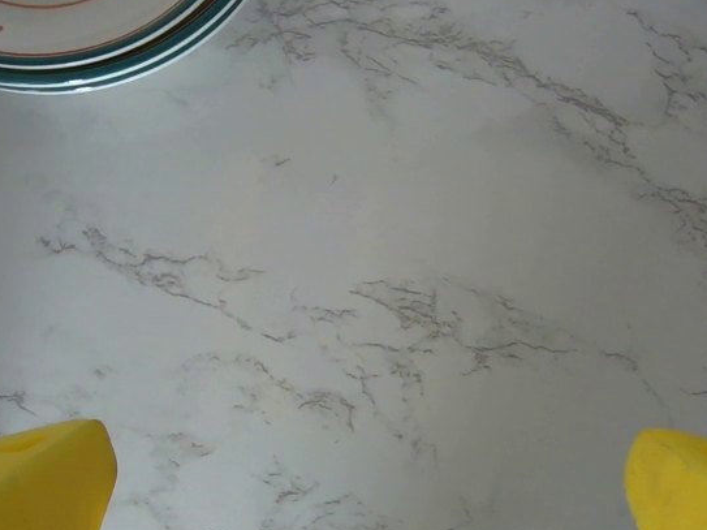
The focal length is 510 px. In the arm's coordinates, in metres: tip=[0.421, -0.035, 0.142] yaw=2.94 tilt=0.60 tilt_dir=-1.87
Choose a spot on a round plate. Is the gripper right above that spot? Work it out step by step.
Round plate: at (21, 25)
Going straight down, the gripper lands at: (352, 383)
Gap right in the picture ≈ -0.140 m
Gap up in the picture ≈ 0.148 m
Picture right, in the arm's axes = (cos(yaw), sin(yaw)) = (cos(2.94), sin(2.94)) = (-0.980, 0.200)
Picture up, in the arm's axes = (-sin(yaw), cos(yaw)) = (-0.200, -0.980)
Move = gap right × picture right + gap up × picture up = -0.140 × (-0.980, 0.200) + 0.148 × (-0.200, -0.980) = (0.108, -0.173) m
New position = tip + move = (0.421, -0.035) + (0.108, -0.173) = (0.529, -0.208) m
Distance to move = √(0.108² + (-0.173)²) = 0.204 m
Lined up (within 0.02 m)? 0.204 ≥ 0.02, so no
